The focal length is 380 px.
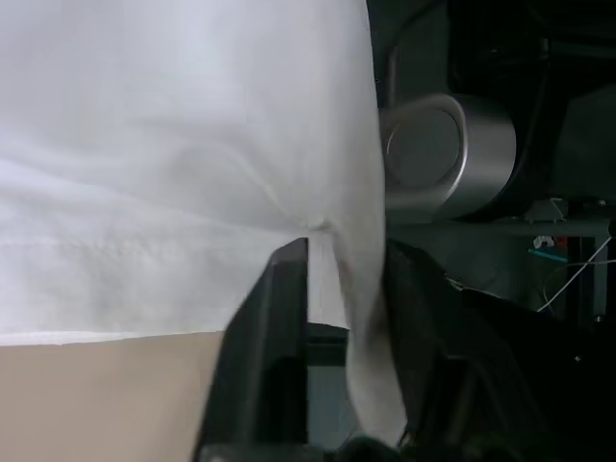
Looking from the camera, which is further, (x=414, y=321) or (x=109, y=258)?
(x=109, y=258)

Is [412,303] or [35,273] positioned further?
[35,273]

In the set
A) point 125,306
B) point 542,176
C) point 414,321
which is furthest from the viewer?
point 542,176

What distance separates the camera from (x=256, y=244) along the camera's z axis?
0.355 feet

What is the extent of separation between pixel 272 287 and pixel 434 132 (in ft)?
0.777

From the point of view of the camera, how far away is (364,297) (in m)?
0.083

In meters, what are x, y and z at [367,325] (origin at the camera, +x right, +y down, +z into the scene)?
(0.013, 0.021, 0.083)

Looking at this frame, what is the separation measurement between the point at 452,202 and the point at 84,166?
0.231m

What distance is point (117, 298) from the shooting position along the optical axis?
10.6 cm

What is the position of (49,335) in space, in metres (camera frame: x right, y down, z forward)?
(-0.073, 0.030, 0.107)

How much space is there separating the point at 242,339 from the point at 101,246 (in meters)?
0.065

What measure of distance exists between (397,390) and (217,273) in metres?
0.058

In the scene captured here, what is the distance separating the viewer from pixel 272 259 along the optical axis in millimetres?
80

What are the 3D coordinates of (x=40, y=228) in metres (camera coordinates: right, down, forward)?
(-0.076, -0.001, 0.107)

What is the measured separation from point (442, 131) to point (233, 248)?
0.690 feet

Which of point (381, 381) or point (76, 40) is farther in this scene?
point (76, 40)

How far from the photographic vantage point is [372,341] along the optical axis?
0.275ft

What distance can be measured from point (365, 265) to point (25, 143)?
106 mm

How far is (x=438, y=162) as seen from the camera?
0.878ft

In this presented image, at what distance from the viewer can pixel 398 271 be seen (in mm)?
77

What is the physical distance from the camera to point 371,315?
0.272 feet

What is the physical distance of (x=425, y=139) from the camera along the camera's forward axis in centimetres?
27.6

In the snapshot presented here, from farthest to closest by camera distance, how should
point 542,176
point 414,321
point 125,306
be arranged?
point 542,176 > point 125,306 > point 414,321
